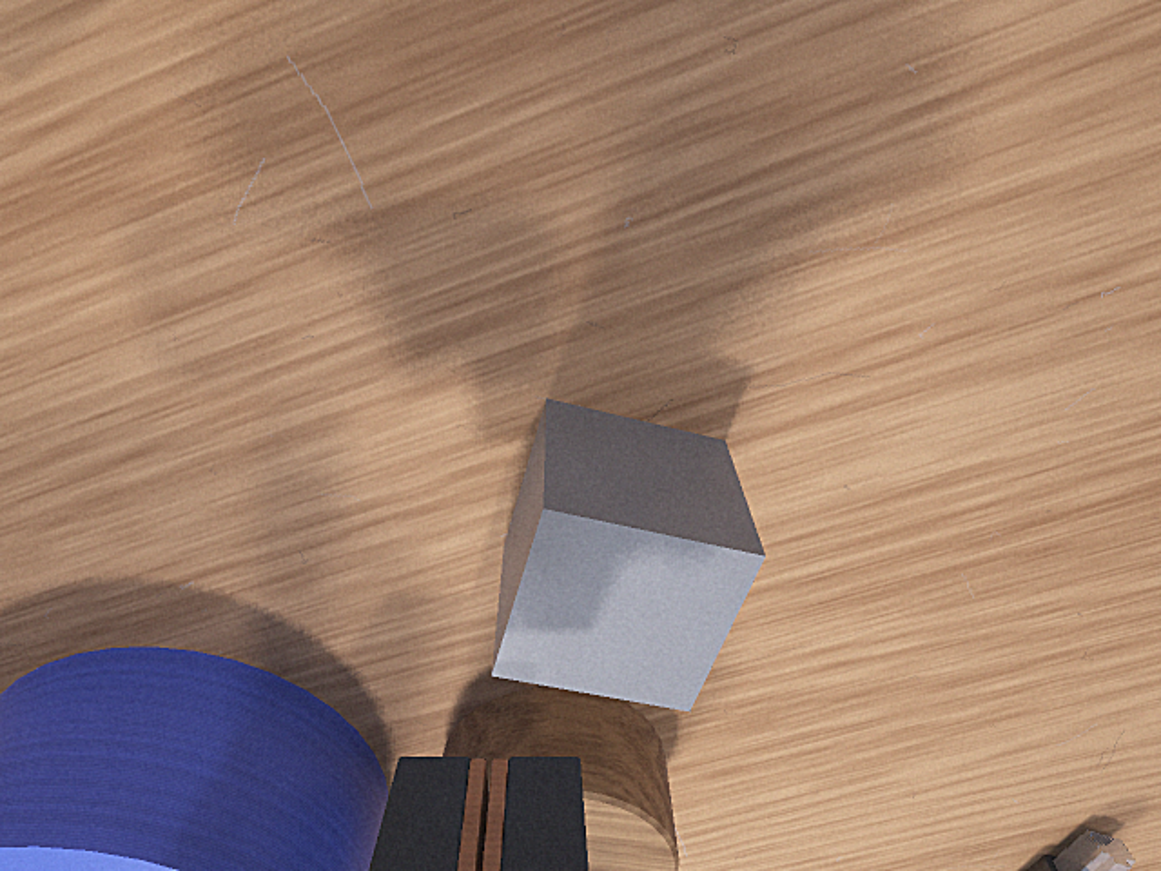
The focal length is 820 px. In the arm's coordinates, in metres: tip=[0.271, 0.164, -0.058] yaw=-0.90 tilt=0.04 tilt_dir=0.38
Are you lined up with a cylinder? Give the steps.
Cylinder: pixel (608, 766)
Where the gripper would land: (505, 644)
Offset right in the image ≈ 0.020 m
Offset up in the image ≈ -0.050 m
Image right, in the arm's axes = (cos(yaw), sin(yaw)) = (cos(-0.90), sin(-0.90)) = (0.622, -0.783)
Image up, in the arm's axes = (-sin(yaw), cos(yaw)) = (0.783, 0.622)
Move = offset right × image right + offset up × image up = 0.020 × (0.622, -0.783) + (-0.050) × (0.783, 0.622) = (-0.027, -0.047) m
Target = tip + move = (0.271, 0.164) + (-0.027, -0.047) = (0.244, 0.117) m
Length of the move = √((-0.027)² + (-0.047)²) = 0.054 m
Lined up (within 0.02 m)? 0.054 ≥ 0.02, so no
